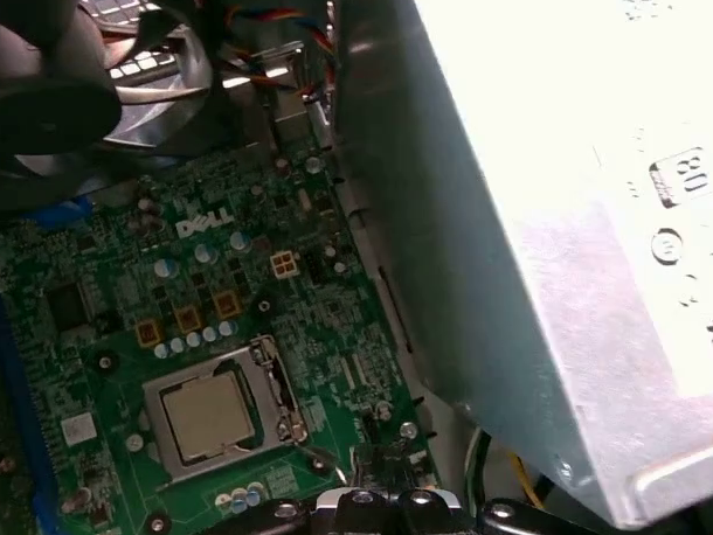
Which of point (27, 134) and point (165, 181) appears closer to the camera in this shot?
point (27, 134)

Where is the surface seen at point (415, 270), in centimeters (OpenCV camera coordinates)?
(2.0, 0.1, 16.0)

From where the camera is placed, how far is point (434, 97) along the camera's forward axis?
0.291 ft

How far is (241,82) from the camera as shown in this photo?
0.615ft

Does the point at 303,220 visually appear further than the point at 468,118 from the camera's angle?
Yes

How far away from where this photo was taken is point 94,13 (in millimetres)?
126

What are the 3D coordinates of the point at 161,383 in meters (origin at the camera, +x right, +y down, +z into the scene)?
(-0.086, 0.052, 0.203)

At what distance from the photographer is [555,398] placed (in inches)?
3.18

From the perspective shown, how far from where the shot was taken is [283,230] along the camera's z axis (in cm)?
21.8

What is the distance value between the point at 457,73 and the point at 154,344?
0.175 m

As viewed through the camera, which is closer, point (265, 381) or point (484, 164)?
point (484, 164)

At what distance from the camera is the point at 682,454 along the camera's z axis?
0.077 metres

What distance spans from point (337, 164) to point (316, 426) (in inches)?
4.96

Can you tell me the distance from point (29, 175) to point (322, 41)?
0.105m

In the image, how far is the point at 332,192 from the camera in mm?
221

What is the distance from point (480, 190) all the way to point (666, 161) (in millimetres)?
33

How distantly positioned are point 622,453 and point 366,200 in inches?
6.07

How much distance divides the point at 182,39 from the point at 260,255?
9.7cm

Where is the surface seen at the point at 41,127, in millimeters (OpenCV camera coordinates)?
(-81, -36, 118)

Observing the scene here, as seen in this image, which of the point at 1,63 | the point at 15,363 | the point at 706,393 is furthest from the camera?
the point at 15,363

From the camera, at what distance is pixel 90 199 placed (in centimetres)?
21.0

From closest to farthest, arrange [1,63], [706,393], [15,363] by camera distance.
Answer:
1. [706,393]
2. [1,63]
3. [15,363]

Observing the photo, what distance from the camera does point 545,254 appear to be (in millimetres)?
79
